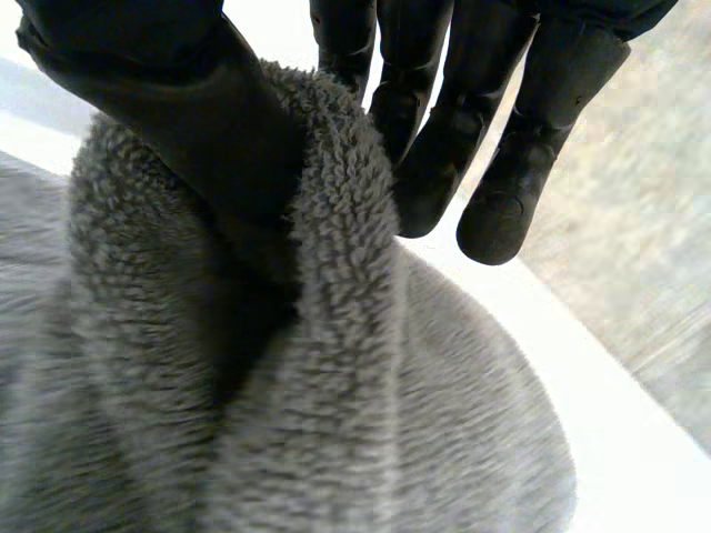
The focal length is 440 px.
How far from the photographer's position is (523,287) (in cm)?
63.3

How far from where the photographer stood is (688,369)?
55.5 cm

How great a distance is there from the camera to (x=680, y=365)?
56.2 centimetres

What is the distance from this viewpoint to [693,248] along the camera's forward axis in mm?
572

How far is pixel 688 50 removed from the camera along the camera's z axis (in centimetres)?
61.5

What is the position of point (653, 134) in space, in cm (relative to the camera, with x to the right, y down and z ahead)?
(43.8, -18.6, 62.8)

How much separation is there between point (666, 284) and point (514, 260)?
0.678ft

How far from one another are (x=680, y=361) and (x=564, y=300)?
0.542 ft

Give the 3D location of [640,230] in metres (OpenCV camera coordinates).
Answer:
(0.412, -0.046, 0.620)

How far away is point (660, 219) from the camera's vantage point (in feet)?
1.985

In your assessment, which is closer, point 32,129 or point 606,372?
point 32,129

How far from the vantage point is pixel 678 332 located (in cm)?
56.9

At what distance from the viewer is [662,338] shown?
58.0 centimetres

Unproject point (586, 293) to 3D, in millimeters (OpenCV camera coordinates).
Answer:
(354, 47, 657)

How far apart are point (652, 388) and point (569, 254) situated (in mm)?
218

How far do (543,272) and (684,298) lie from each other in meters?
0.191

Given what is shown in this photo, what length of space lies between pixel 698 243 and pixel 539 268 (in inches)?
8.29

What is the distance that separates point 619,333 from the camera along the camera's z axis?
2.024 ft

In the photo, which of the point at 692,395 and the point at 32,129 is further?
the point at 692,395

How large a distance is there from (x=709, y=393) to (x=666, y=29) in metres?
0.517
